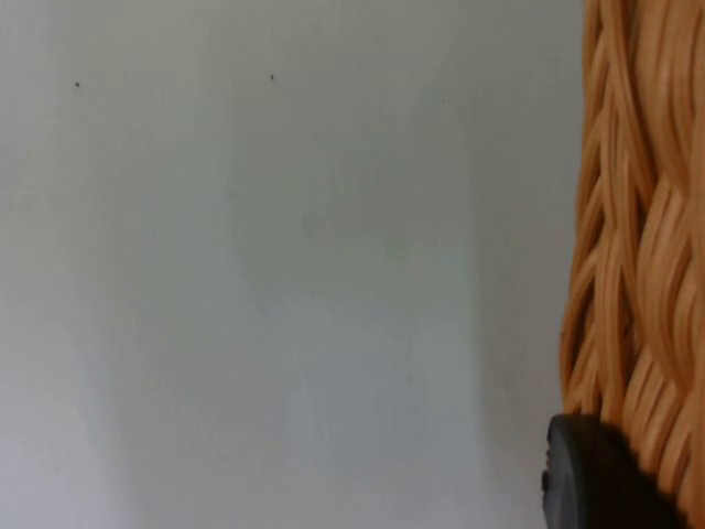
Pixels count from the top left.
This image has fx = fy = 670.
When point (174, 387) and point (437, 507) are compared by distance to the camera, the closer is point (174, 387).
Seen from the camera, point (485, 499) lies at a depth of 0.25 m.
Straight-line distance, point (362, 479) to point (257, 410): 0.05 m.
